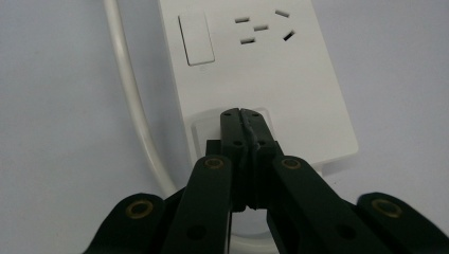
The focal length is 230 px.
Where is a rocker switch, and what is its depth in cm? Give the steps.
Pixel: (197, 38)
Edges: (183, 41), (208, 35)
Span in pixels = √((208 − 183)² + (41 − 35)²) = 26 px
Real span ≈ 1.3 cm
Depth = focal length × real span / span in pixels = 230 × 1.3 / 26 = 11.5 cm
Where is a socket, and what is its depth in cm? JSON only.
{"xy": [263, 28], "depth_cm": 12.4}
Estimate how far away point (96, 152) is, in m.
0.127
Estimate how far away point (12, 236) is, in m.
0.116
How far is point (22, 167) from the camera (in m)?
0.122
